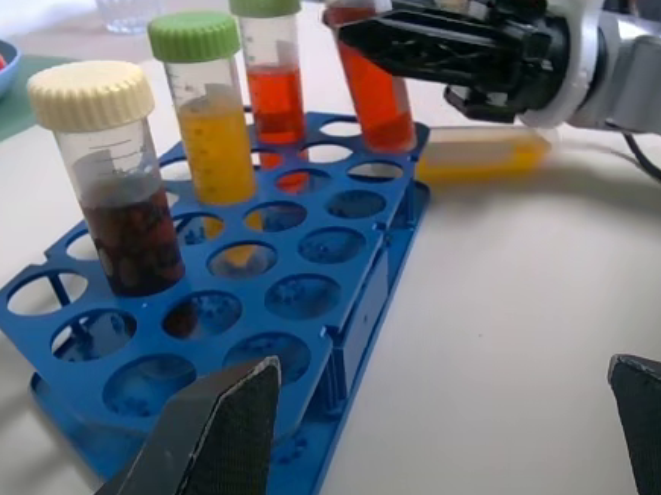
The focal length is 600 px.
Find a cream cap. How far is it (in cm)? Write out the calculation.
Position in the image: (82, 96)
Opposite edges: (32, 105), (149, 86)
Span in the image = sqrt((149 - 32)**2 + (105 - 86)**2) = 119 px
Physical span ~ 3.5 cm
Depth = focal length * physical span / span in the image = 600 * 3.5 / 119 = 17.6 cm
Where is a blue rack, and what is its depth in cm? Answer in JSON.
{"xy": [295, 278], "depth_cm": 23.2}
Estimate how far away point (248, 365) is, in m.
0.096
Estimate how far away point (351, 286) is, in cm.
22.6
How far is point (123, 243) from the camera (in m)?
0.211
